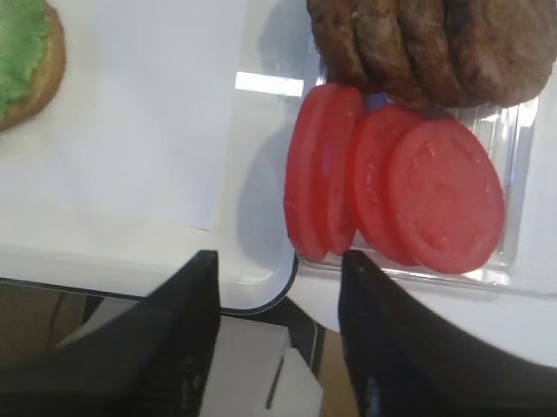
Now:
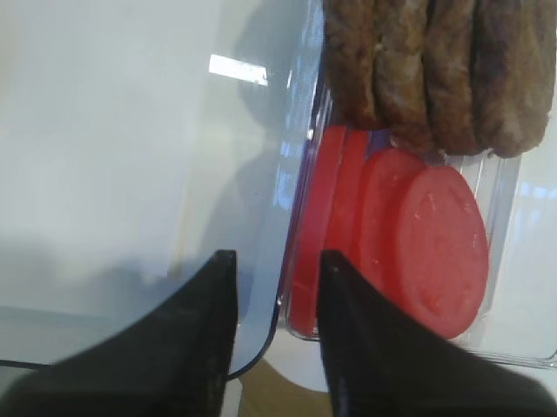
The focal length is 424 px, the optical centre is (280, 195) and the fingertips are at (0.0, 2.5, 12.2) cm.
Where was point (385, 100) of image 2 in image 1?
[368, 59]
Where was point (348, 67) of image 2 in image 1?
[329, 34]
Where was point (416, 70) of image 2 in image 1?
[389, 30]
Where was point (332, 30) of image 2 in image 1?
[312, 6]
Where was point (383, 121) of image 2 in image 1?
[374, 80]
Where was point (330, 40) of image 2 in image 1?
[312, 14]
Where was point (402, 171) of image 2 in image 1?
[399, 125]
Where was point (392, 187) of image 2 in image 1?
[391, 138]
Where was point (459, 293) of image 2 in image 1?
[469, 235]
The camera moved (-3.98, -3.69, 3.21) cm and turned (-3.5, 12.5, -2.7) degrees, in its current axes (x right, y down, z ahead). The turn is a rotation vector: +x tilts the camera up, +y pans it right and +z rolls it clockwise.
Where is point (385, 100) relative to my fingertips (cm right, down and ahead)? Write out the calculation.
Same point in image 1: (368, 59)
Lens distortion: small
Without the rotation = (368, 59) rotated by (3.5, -12.5, 2.7) degrees = (282, 35)
Shift in x = 282 - 385 = -103 px
Pixels from centre = 282 - 280 = 2 px
Depth = (focal length · move right - pixels from centre · move ahead) / shift = (424 · (-3.98) - 2 · 3.21) / (-103) = (-1687.52 - 6.42) / (-103) = -1693.94 / (-103) = 16.4 cm
Right of the camera = (x - centre x) · depth / focal length = (385 - 280) · 16.4 / 424 = 4.1 cm
Down from the camera = (y - centre y) · depth / focal length = (100 - 195) · 16.4 / 424 = -3.7 cm
From the fingertips = (right, down, depth) - fingertips = (4.1, -3.7, 16.4) - (0.0, 2.5, 12.2) = (4.1, -6.2, 4.2) cm
Would closing now pinch that exact spot? no
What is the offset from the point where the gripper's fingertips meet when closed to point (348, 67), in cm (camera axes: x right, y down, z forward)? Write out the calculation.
Same point in image 1: (329, 34)
Lens distortion: small
Without the rotation = (329, 34) rotated by (3.5, -12.5, 2.7) degrees = (245, 5)
Shift in x = 245 - 348 = -103 px
Pixels from centre = 245 - 280 = -35 px
Depth = (focal length · move right - pixels from centre · move ahead) / shift = (424 · (-3.98) - (-35) · 3.21) / (-103) = (-1687.52 - (-112.35)) / (-103) = -1575.17 / (-103) = 15.3 cm
Right of the camera = (x - centre x) · depth / focal length = (348 - 280) · 15.3 / 424 = 2.5 cm
Down from the camera = (y - centre y) · depth / focal length = (67 - 195) · 15.3 / 424 = -4.6 cm
From the fingertips = (right, down, depth) - fingertips = (2.5, -4.6, 15.3) - (0.0, 2.5, 12.2) = (2.5, -7.1, 3.1) cm
Would closing now pinch that exact spot? no
